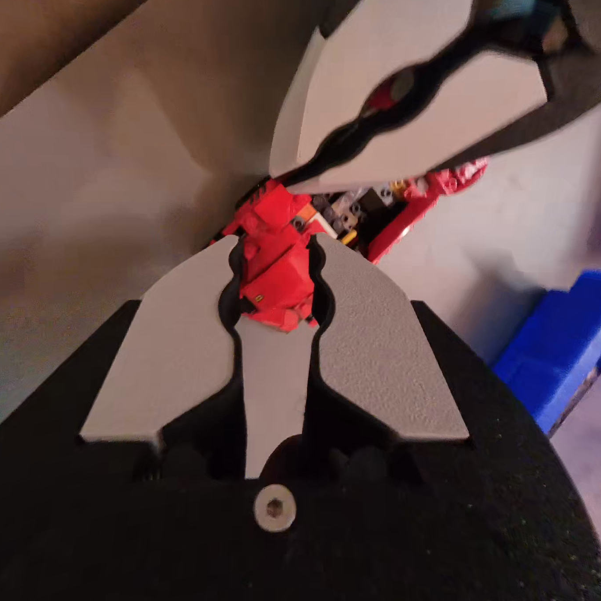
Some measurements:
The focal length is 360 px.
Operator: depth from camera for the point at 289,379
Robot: 0.206 m
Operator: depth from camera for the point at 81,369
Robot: 0.074 m
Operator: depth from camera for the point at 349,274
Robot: 0.105 m
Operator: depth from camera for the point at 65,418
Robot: 0.066 m
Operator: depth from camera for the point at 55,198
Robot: 0.145 m
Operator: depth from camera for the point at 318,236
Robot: 0.121 m
